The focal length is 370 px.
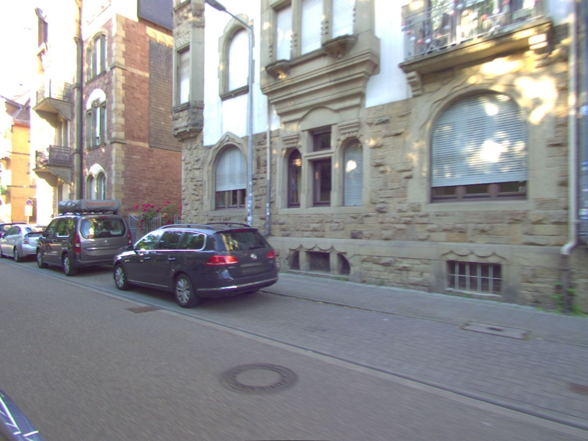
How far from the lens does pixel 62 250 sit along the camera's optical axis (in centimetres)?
1086

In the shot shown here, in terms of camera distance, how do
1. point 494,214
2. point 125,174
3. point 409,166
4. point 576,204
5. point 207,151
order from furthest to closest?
point 125,174
point 207,151
point 409,166
point 494,214
point 576,204

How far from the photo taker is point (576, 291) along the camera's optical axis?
587 centimetres

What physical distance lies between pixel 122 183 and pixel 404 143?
47.3 feet

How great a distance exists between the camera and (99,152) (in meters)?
18.5

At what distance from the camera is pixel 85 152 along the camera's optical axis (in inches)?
773

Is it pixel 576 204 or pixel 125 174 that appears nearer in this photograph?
pixel 576 204

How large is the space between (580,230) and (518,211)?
921 millimetres

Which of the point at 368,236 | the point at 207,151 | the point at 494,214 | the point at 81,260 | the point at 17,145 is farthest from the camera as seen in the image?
the point at 17,145

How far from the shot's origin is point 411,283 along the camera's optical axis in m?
7.71

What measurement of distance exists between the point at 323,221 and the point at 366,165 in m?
1.78

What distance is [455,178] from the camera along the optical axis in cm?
746

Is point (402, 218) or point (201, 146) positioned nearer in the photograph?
point (402, 218)

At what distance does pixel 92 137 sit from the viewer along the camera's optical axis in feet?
63.3

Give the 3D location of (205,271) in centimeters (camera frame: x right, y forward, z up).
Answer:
(-152, 629, -85)

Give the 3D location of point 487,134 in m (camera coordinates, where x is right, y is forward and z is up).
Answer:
(3.72, 7.07, 1.60)

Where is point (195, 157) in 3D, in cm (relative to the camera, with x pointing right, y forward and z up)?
(-351, 1304, 220)

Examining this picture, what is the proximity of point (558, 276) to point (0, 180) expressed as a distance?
49921 mm

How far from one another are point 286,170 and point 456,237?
16.3ft

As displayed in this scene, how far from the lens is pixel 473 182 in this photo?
7234 mm

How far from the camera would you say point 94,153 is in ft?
62.2

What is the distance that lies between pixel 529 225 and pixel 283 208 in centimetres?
592

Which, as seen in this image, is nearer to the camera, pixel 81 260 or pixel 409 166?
pixel 409 166
